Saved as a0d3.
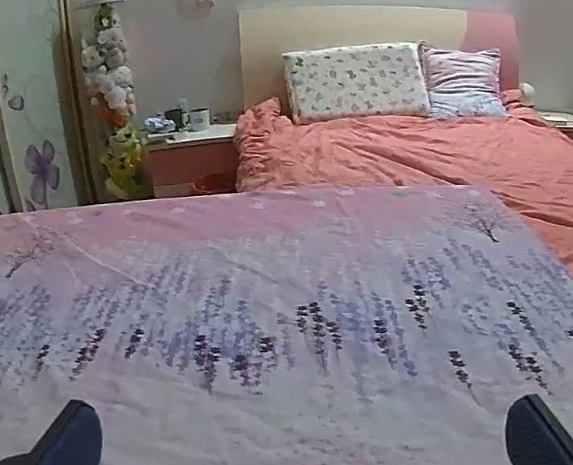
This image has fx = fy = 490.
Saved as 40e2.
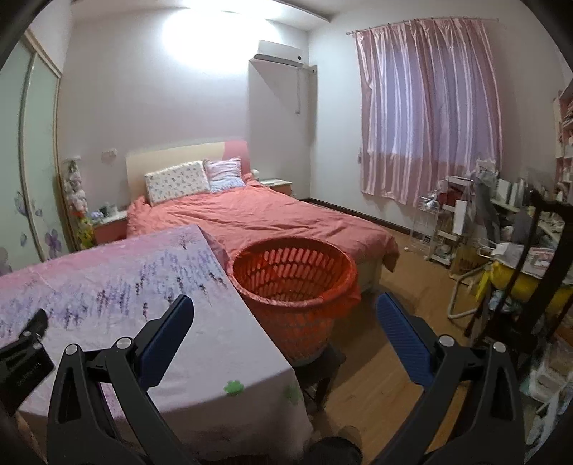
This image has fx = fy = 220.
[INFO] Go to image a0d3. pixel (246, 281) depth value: 0.46 m
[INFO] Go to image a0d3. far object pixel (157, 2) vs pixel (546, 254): pixel (157, 2)
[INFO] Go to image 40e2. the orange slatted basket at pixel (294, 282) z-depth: 0.61 m
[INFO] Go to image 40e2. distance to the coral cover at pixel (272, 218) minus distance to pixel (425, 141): -0.29 m
